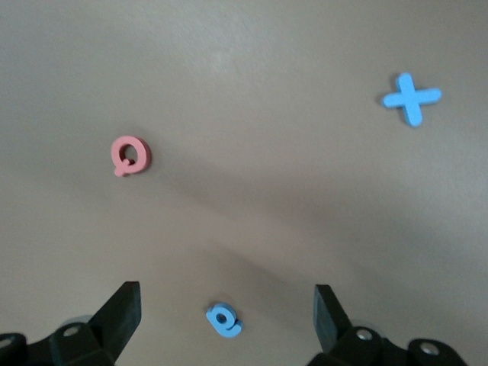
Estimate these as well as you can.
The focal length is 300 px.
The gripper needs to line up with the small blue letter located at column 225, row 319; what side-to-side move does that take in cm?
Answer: 1.0 cm left
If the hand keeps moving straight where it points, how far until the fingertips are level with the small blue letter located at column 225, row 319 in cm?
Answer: 11.0 cm
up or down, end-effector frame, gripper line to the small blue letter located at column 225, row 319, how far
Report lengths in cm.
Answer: 7.5 cm down
